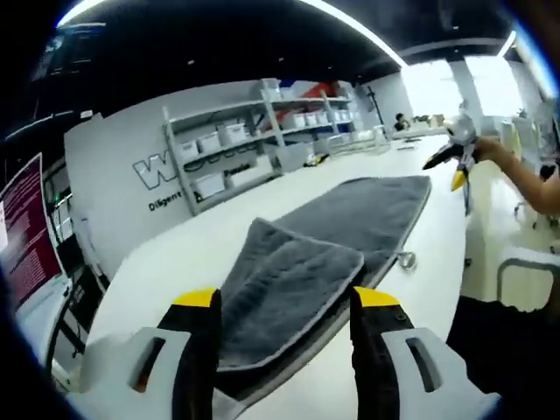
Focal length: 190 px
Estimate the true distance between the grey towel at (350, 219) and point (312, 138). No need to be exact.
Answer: about 4.0 meters
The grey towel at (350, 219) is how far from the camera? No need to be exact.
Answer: about 0.4 meters
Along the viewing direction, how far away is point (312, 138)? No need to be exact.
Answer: about 4.0 meters
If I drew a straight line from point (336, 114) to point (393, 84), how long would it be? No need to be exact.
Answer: about 3.0 meters
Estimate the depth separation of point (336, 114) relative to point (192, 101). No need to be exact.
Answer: about 1.2 meters
